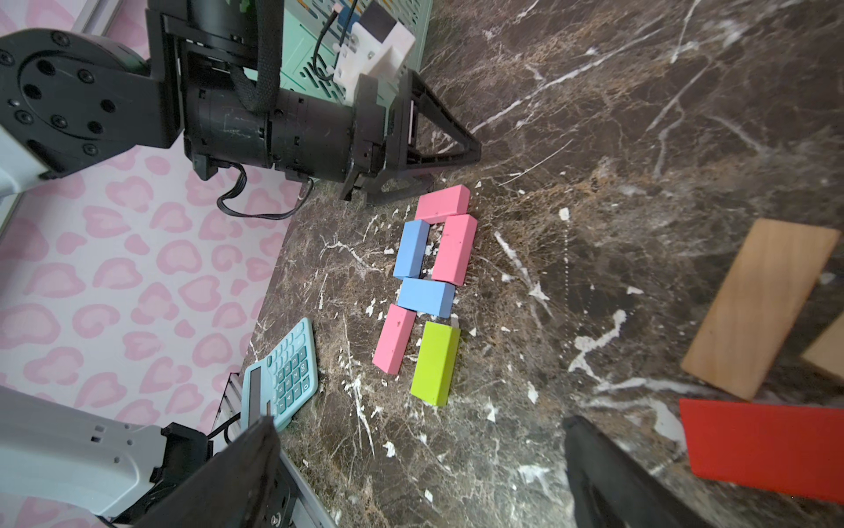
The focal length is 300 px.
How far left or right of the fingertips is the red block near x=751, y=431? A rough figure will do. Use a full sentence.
The side-to-side move that centers the gripper on the red block near x=751, y=431 is 14 cm to the right.
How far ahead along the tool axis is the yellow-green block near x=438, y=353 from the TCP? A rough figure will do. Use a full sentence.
In the gripper's forward direction, the gap from the tips to the yellow-green block near x=438, y=353 measures 13 cm.
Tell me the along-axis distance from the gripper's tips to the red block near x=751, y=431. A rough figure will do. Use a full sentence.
In the pointing direction, the distance still to close between the jaws and the red block near x=751, y=431 is 2 cm.
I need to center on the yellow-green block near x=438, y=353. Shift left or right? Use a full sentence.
Compared with the jaws, the yellow-green block near x=438, y=353 is off to the right.
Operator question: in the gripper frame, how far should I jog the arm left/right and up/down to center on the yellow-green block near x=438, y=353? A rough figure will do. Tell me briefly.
Move 1 cm to the right and 9 cm down.
